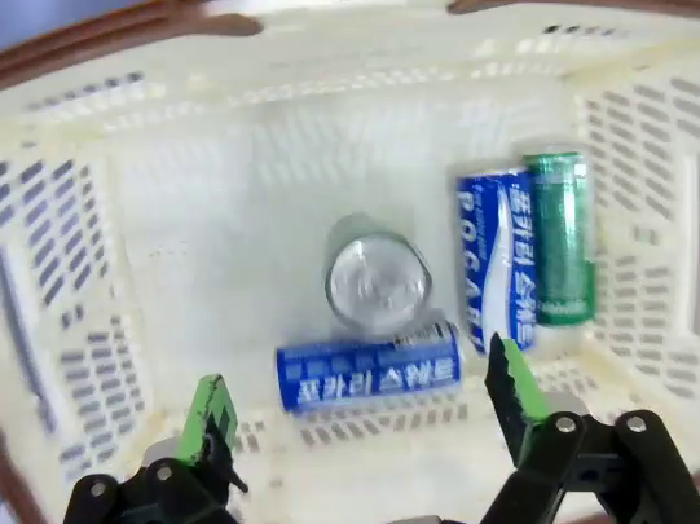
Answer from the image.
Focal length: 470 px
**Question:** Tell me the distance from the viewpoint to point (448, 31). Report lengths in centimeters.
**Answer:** Around 18.1 cm

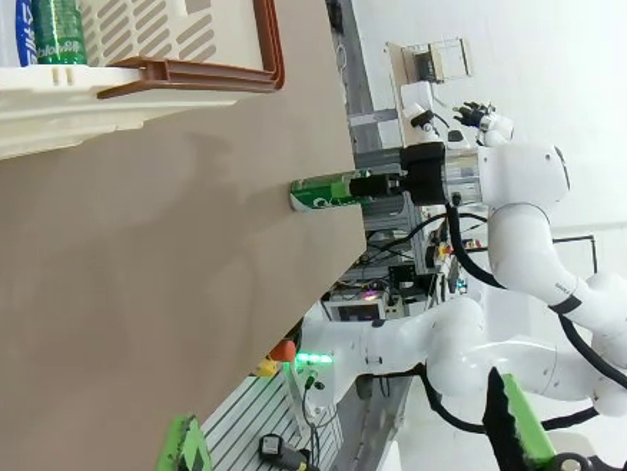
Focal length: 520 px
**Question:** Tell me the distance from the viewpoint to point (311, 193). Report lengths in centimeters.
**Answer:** Around 81.7 cm

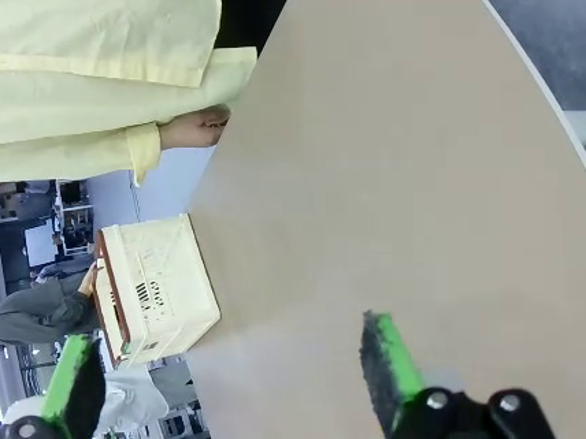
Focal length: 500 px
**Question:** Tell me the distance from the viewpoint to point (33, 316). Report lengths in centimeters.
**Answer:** Around 187.4 cm

